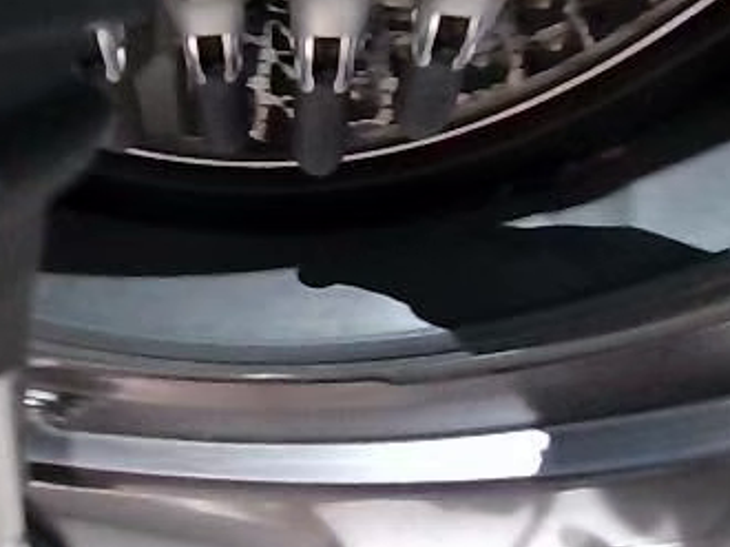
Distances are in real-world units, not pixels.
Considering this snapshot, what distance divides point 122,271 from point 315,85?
123 millimetres

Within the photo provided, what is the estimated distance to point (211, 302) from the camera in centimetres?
23.8

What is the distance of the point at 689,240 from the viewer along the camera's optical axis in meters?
0.206

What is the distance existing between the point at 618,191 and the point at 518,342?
52 mm

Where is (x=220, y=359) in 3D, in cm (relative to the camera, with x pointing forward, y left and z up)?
(23.3, 4.9, -3.0)

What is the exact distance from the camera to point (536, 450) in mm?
288

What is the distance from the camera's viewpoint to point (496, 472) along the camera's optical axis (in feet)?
0.957

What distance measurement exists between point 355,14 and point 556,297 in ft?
0.413

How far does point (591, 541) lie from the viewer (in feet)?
1.539

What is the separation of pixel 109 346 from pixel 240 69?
0.383ft

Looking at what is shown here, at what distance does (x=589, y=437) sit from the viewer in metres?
0.282

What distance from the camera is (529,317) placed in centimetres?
22.8

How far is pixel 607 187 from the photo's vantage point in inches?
8.83

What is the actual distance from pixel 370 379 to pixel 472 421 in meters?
0.053

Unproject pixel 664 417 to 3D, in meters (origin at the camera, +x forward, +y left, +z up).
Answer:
(0.274, -0.105, -0.052)

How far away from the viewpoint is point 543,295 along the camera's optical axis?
228mm

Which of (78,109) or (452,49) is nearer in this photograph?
(78,109)

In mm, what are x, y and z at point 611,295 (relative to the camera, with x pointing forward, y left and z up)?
(217, -69, -7)
